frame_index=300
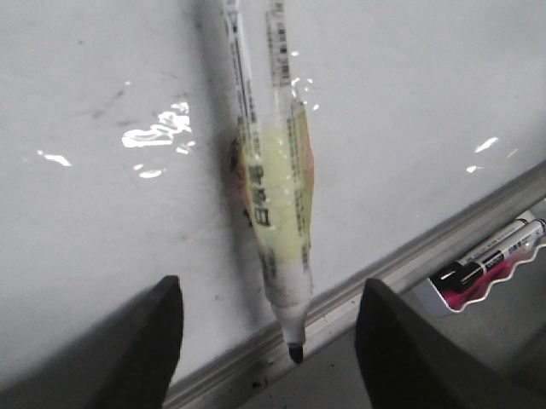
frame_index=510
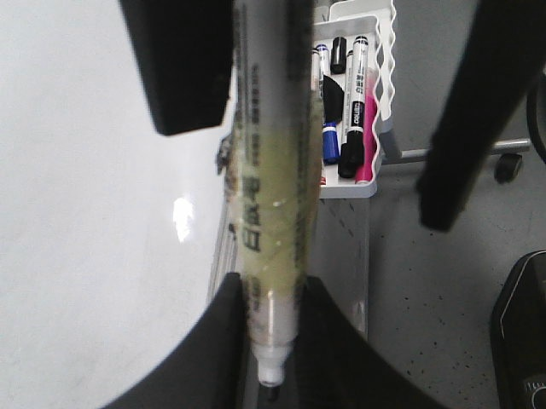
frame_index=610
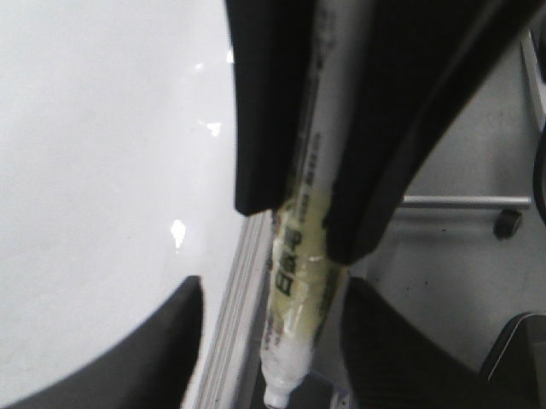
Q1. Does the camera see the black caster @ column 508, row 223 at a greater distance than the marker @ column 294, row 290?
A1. yes

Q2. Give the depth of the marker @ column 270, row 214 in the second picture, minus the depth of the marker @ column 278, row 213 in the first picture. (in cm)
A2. -4.2 cm

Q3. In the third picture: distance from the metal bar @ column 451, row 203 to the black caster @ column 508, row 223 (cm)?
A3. 13.3 cm

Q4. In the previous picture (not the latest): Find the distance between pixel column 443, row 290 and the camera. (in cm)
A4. 94.3 cm

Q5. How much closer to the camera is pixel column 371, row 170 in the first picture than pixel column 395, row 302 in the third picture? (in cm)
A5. 82.6 cm

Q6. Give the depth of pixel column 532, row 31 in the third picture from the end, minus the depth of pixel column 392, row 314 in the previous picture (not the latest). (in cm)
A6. -74.6 cm

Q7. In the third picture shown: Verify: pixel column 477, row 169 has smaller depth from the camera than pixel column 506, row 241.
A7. no

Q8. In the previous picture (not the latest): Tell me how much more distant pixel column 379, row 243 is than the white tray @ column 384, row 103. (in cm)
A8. 62.0 cm

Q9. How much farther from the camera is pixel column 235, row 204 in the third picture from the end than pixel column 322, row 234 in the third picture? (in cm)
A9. 4.6 cm

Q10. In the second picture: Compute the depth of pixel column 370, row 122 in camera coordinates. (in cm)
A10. 40.0 cm

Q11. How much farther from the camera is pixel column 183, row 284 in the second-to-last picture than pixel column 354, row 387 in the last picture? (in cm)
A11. 10.0 cm

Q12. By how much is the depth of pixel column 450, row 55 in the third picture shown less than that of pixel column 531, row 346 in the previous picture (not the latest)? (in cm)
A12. 65.2 cm

